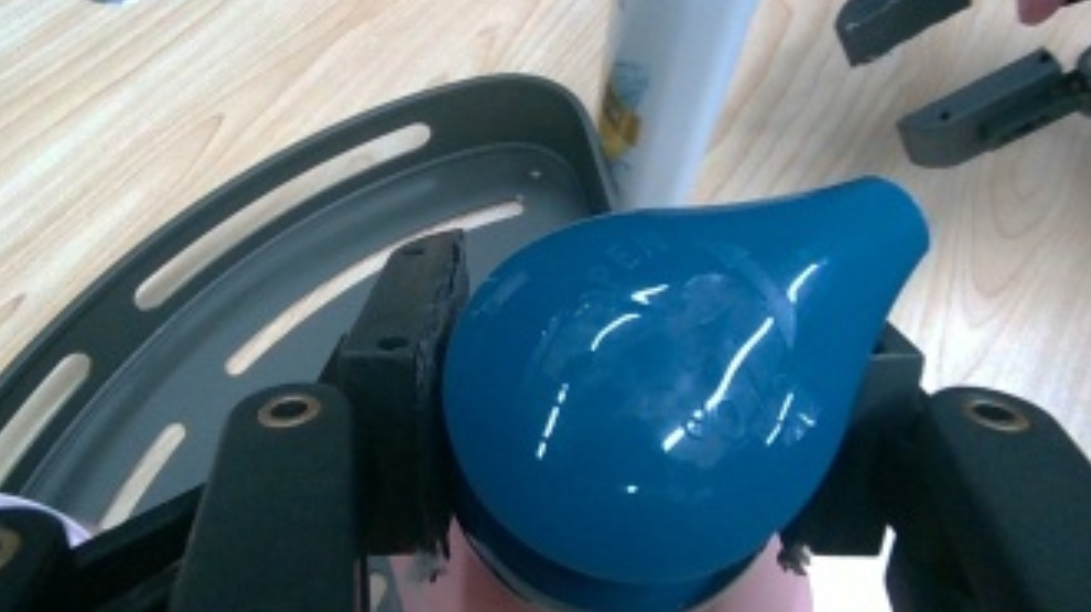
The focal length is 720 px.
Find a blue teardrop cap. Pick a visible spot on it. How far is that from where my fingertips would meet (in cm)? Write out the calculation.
Where the fingertips would meet: at (593, 316), depth: about 11.4 cm
Blue teardrop cap: at (662, 342), depth: about 7.1 cm
Ahead = object depth - fingertip depth = 7.1 - 11.4 = -4.3 cm
Right of the fingertips: about 0.3 cm
Down from the fingertips: about 0.0 cm
Total distance = sqrt(ahead^2 + right^2 + down^2) = sqrt((-4.3)^2 + 0.3^2 + 0.0^2) = 4.3 cm
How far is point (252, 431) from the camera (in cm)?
6.9
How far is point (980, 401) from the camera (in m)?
0.074
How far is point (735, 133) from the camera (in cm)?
29.1
